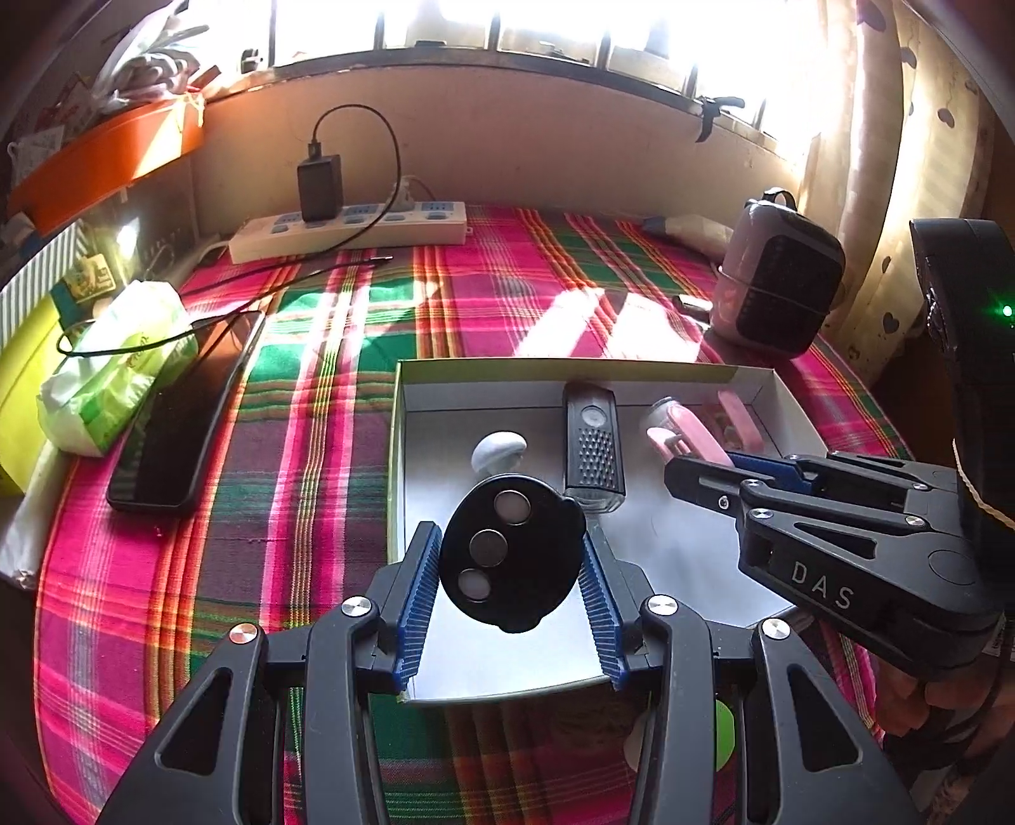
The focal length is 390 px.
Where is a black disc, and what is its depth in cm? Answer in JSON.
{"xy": [512, 553], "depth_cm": 10.9}
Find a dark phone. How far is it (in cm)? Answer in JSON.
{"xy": [181, 412], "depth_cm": 17.6}
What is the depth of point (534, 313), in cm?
27.8
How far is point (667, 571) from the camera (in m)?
0.16
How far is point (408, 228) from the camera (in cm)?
32.8
